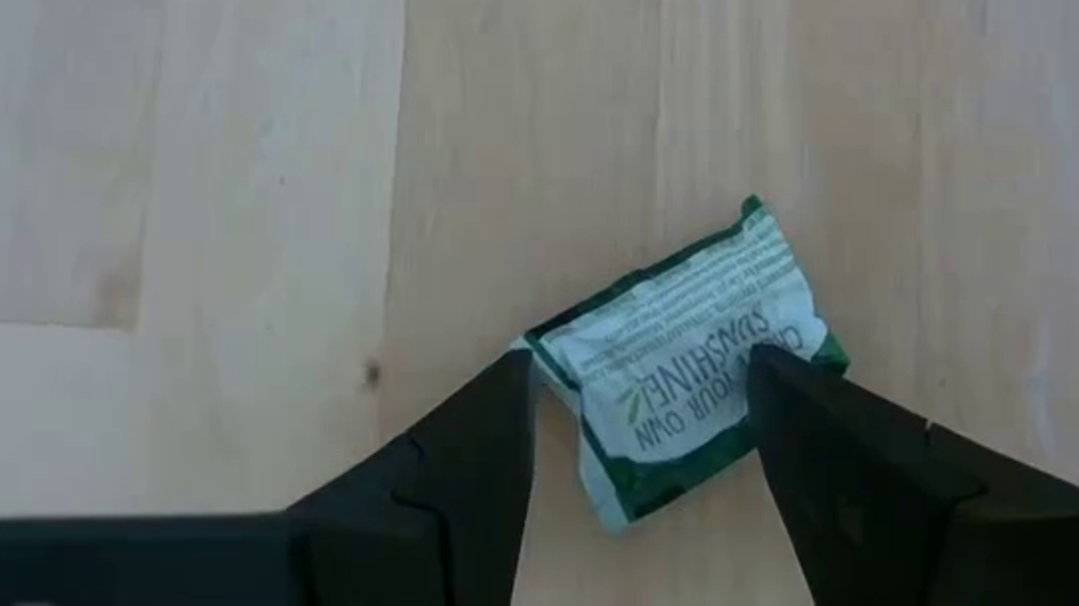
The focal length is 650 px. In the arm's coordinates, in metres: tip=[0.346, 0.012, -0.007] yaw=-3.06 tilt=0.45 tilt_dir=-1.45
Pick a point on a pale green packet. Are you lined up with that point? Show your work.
Pale green packet: at (640, 354)
Where the gripper would land: (637, 367)
Error right in the image ≈ 0.000 m
Error up in the image ≈ 0.003 m
Image right, in the arm's axes = (cos(yaw), sin(yaw)) = (cos(-3.06), sin(-3.06)) = (-0.997, -0.082)
Image up, in the arm's axes = (-sin(yaw), cos(yaw)) = (0.082, -0.997)
Move = error right * image right + error up * image up = 0.000 * (-0.997, -0.082) + 0.003 * (0.082, -0.997) = (0.000, -0.003) m
New position = tip + move = (0.346, 0.012) + (0.000, -0.003) = (0.346, 0.009) m
Length of the move = sqrt(0.000^2 + (-0.003)^2) = 0.003 m
Lined up (within 0.02 m)? 0.003 < 0.02, so yes
